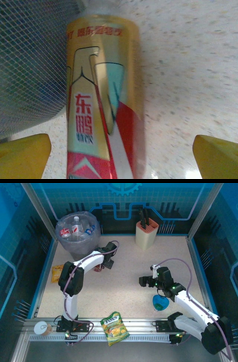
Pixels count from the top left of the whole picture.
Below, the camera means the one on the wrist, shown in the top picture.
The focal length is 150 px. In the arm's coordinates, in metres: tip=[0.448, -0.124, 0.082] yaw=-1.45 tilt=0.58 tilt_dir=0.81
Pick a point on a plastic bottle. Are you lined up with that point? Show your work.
Plastic bottle: pixel (104, 112)
Where the gripper would land: (127, 136)
Offset right in the image: about -0.013 m
Offset up in the image: about 0.018 m
Image right, in the arm's axes = (cos(yaw), sin(yaw)) = (cos(-1.45), sin(-1.45)) = (0.121, -0.993)
Image up, in the arm's axes = (-sin(yaw), cos(yaw)) = (0.993, 0.121)
Move = offset right * image right + offset up * image up = -0.013 * (0.121, -0.993) + 0.018 * (0.993, 0.121) = (0.016, 0.015) m
Goal = tip + move = (0.448, -0.124) + (0.016, 0.015) = (0.464, -0.109) m
Distance to move = sqrt(0.016^2 + 0.015^2) = 0.022 m
Lined up (within 0.02 m)? 0.022 >= 0.02, so no
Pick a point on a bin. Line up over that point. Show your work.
Bin: pixel (30, 67)
Where the gripper would land: (127, 136)
Offset right in the image: about -0.071 m
Offset up in the image: about 0.050 m
Image right, in the arm's axes = (cos(yaw), sin(yaw)) = (cos(-1.45), sin(-1.45)) = (0.121, -0.993)
Image up, in the arm's axes = (-sin(yaw), cos(yaw)) = (0.993, 0.121)
Move = offset right * image right + offset up * image up = -0.071 * (0.121, -0.993) + 0.050 * (0.993, 0.121) = (0.041, 0.077) m
Goal = tip + move = (0.448, -0.124) + (0.041, 0.077) = (0.489, -0.047) m
Distance to move = sqrt(0.041^2 + 0.077^2) = 0.087 m
Lined up already (within 0.02 m)? 0.087 >= 0.02, so no
